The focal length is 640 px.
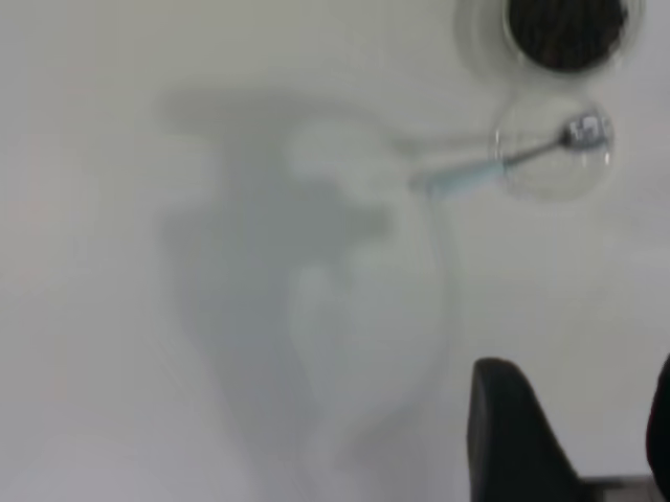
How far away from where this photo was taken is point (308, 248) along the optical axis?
0.50 m

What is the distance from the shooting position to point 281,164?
486 millimetres

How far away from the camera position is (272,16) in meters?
0.47

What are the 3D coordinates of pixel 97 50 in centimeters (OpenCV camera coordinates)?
(-17.6, -15.0, 46.6)

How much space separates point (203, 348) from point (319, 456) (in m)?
0.13

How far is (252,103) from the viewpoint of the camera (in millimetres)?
477

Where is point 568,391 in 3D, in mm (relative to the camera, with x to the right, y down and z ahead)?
(185, 109, 527)

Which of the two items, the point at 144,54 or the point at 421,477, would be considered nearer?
the point at 144,54

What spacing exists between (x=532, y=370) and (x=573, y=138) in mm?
187

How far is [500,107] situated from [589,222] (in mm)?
115

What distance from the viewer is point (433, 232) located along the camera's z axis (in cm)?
50.0

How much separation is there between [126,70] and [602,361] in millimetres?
432

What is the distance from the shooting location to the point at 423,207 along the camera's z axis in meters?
0.50

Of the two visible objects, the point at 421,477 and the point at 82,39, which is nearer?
the point at 82,39

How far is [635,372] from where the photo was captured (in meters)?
0.53

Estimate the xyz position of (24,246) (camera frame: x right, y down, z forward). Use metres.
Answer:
(-0.239, -0.009, 0.487)

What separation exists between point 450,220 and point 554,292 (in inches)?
4.04

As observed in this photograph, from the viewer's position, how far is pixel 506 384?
0.11m

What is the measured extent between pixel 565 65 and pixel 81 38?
0.35 meters

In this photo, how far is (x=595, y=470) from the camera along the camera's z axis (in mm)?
539
